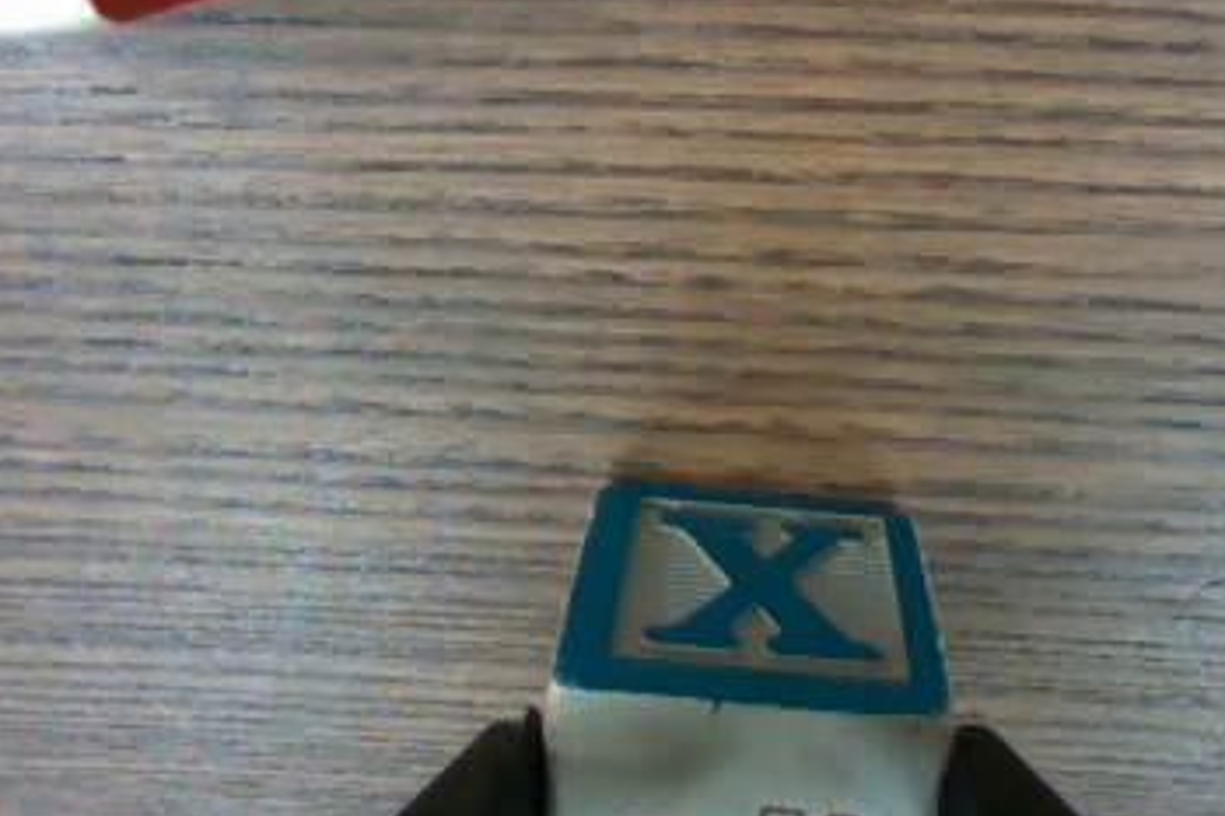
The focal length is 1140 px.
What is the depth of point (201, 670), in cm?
11.9
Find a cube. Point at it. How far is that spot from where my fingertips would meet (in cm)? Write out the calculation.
Where the fingertips would meet: pixel (739, 779), depth ≈ 9.5 cm
Cube: pixel (747, 681), depth ≈ 8.6 cm
Ahead = object depth - fingertip depth = 8.6 - 9.5 = -0.9 cm
Right of the fingertips ≈ 0.1 cm
Down from the fingertips ≈ -1.1 cm
Distance = √(ahead² + right² + down²) = √((-0.9)² + 0.1² + (-1.1)²) = 1.4 cm
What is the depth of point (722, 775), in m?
0.09
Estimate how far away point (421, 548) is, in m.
0.11
